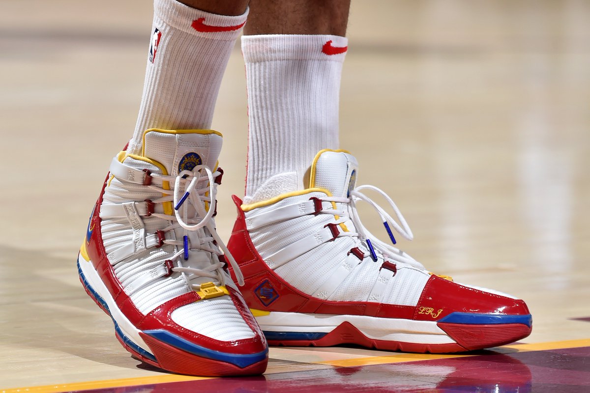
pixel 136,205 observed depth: 1.37 m
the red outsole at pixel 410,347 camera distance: 1.41 m
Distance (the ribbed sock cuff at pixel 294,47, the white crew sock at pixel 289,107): 0.07 m
